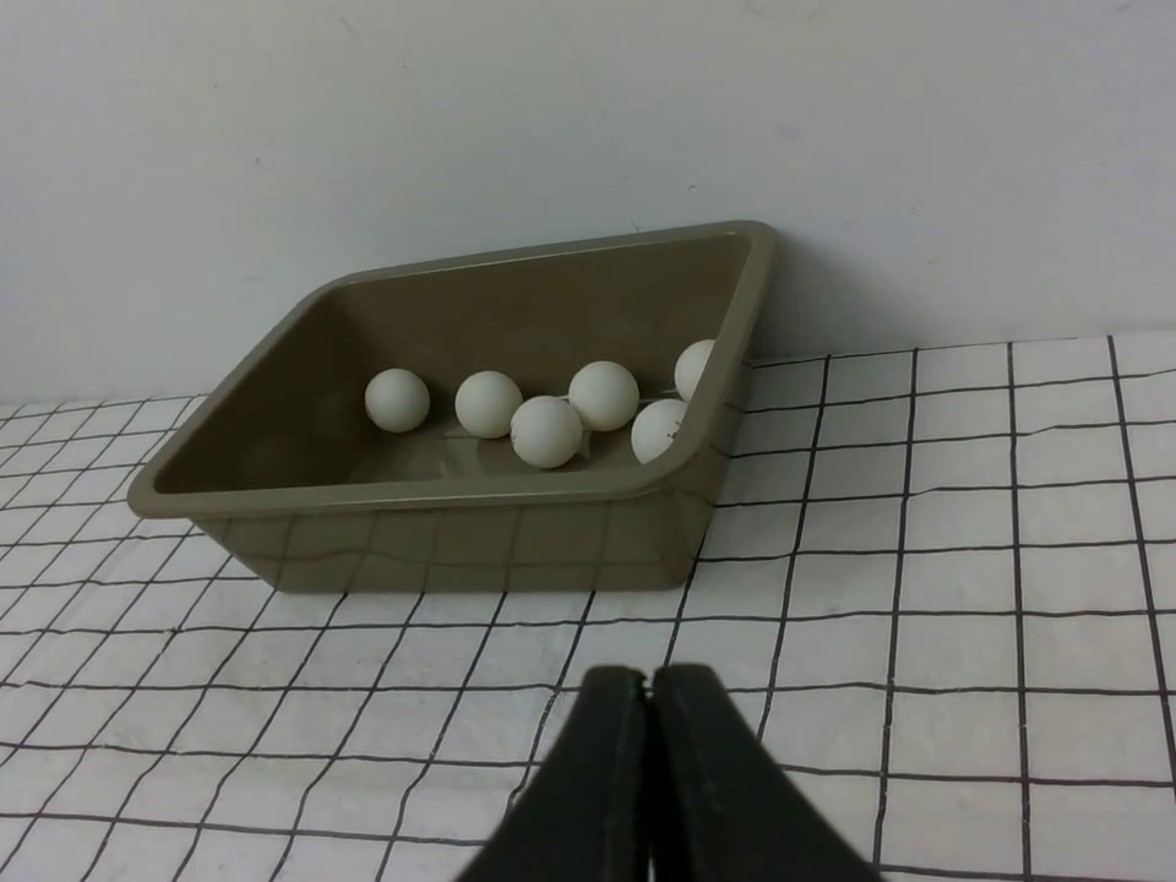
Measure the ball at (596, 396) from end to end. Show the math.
Actual size ≈ 3.9 cm
Edges: (567, 396), (637, 396)
Size in the image = 637 - 567 = 70 px
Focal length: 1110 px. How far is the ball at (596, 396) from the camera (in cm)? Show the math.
Distance = focal length * actual size / size in the image = 1110 * 3.9 / 70 = 61.8 cm
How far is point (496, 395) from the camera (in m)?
0.641
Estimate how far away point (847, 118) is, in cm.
54.9
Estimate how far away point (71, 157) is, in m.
0.718
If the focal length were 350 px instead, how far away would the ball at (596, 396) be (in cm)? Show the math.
Distance = focal length * actual size / size in the image = 350 * 3.9 / 70 = 19.5 cm
